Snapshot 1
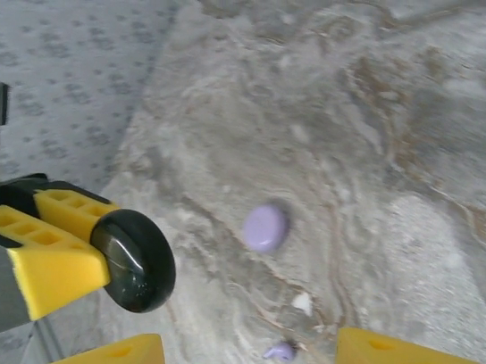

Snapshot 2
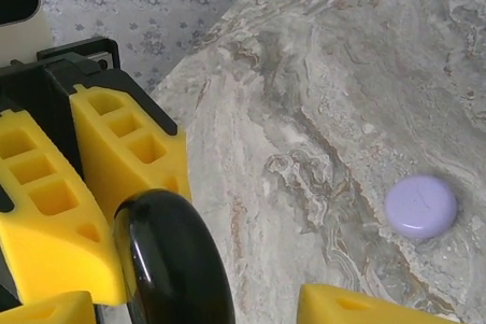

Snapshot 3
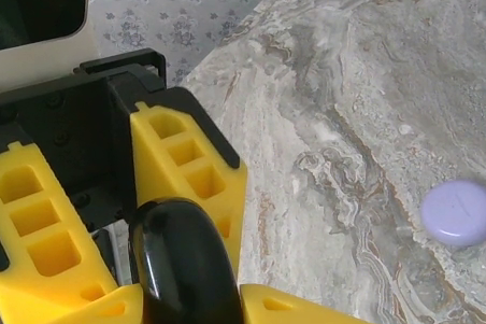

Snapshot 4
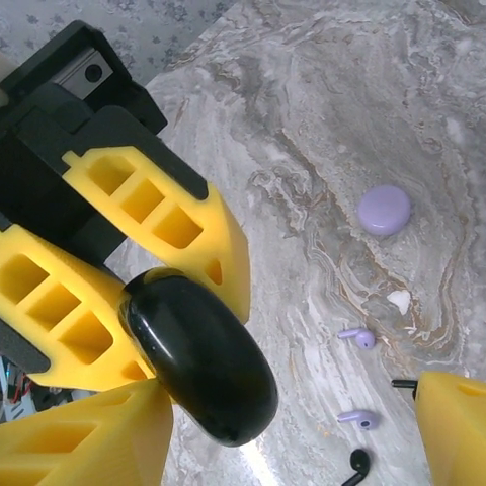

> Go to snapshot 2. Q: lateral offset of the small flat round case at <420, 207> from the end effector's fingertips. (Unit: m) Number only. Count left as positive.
-0.169
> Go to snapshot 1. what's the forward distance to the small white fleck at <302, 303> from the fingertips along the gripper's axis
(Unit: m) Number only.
0.181
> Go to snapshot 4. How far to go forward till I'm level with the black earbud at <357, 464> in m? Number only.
0.129
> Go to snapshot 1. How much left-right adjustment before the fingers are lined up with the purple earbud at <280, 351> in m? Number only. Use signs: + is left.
-0.030
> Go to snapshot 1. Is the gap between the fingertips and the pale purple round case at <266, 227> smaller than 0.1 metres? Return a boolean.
false
